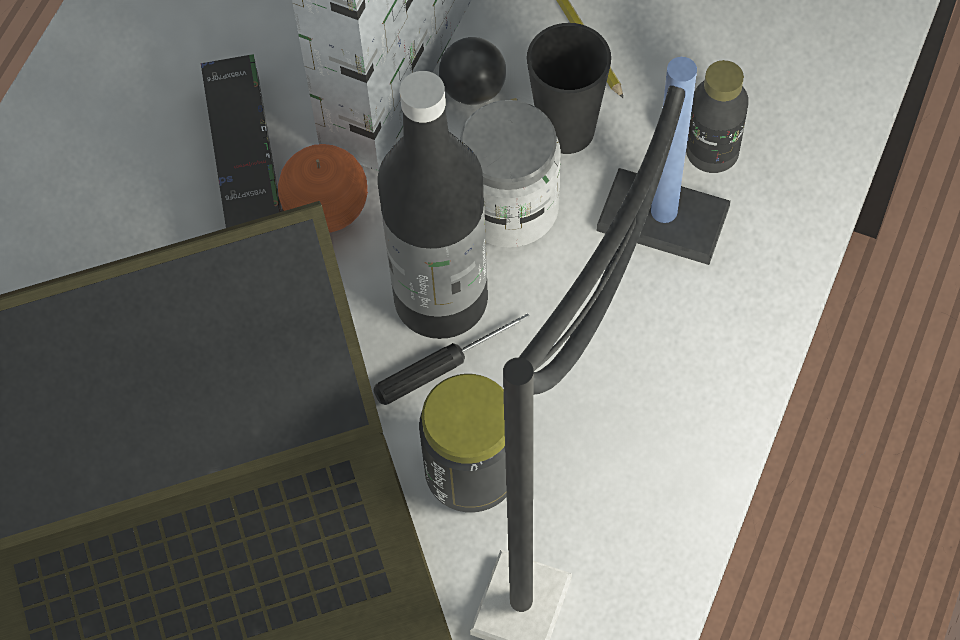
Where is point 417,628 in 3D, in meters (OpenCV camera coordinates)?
(-0.046, 0.227, 1.408)

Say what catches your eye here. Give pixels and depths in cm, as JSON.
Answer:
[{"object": "cup", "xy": [569, 69], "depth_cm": 157.5}]

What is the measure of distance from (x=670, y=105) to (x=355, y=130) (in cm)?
29.5

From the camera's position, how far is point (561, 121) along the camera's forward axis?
154.7 cm

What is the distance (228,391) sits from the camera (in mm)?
1430

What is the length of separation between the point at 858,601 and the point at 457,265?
0.86 metres

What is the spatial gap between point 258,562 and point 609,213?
1.316 feet

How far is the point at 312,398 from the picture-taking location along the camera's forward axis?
1450 millimetres

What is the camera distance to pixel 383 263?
1559 mm

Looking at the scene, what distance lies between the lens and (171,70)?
164.8cm

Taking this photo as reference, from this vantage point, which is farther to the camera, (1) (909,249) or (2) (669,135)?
(1) (909,249)

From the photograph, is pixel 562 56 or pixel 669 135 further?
pixel 562 56

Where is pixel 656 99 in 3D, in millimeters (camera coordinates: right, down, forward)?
(150, -187, 1623)

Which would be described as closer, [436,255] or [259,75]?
[436,255]

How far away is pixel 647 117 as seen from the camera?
1.61 metres

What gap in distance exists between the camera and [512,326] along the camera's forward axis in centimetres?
152.0

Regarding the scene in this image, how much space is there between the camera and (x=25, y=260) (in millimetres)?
1568

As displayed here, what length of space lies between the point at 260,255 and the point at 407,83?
191 millimetres
